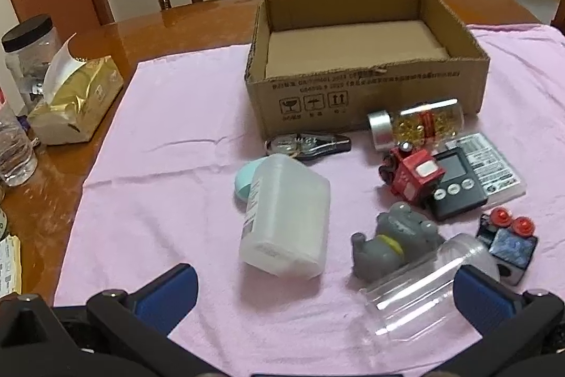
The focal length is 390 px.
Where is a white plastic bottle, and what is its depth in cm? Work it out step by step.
Position in the image: (288, 207)
Edges: (278, 276), (298, 162)
Span in pixels = √((298 - 278)² + (276 - 162)²) = 116 px
Real span ≈ 9.1 cm
Depth = focal length · real span / span in pixels = 390 · 9.1 / 116 = 30.6 cm
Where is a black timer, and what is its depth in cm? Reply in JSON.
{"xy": [457, 192], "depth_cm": 33.0}
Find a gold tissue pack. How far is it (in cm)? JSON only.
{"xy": [69, 119], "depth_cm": 41.6}
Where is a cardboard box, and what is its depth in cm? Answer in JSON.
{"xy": [332, 57], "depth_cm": 49.7}
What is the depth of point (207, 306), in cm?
28.5
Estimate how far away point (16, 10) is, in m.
1.098
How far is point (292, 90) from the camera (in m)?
0.370
